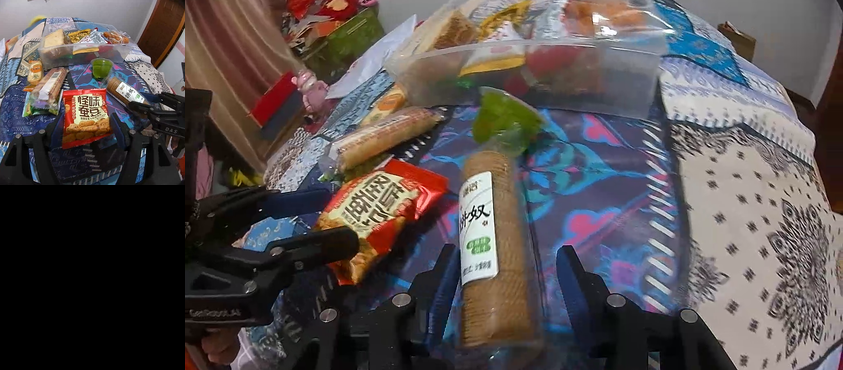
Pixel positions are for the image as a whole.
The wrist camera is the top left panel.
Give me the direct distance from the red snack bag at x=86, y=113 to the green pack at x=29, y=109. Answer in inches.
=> 3.9 inches.
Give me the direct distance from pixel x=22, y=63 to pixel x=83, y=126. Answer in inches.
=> 11.1 inches.
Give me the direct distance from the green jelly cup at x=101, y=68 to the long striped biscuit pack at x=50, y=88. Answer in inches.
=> 4.7 inches.
